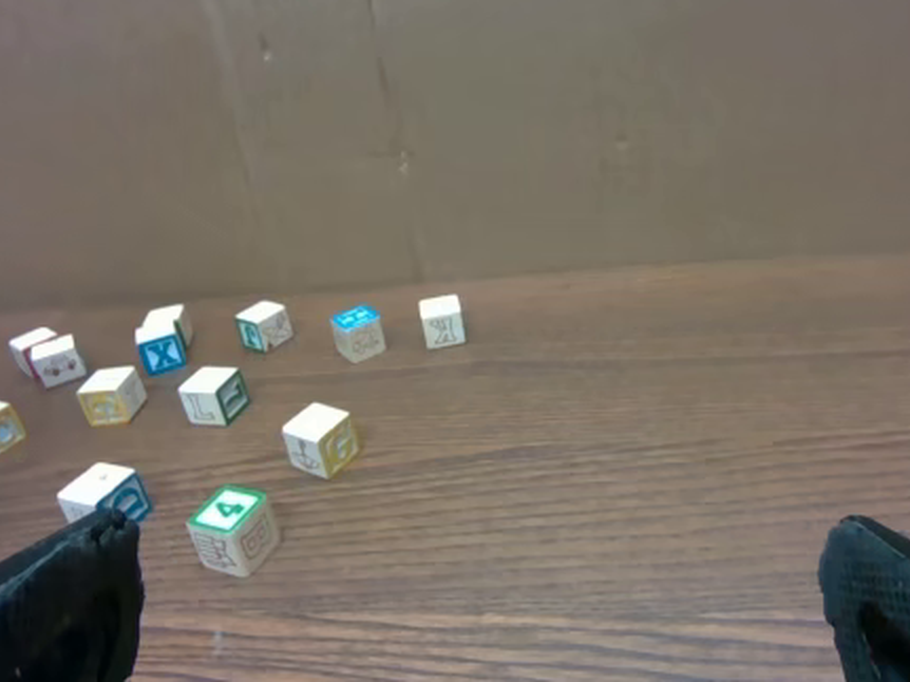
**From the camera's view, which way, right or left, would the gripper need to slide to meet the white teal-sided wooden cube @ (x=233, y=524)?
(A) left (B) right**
A

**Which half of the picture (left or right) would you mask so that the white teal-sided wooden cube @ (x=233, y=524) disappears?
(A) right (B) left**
B

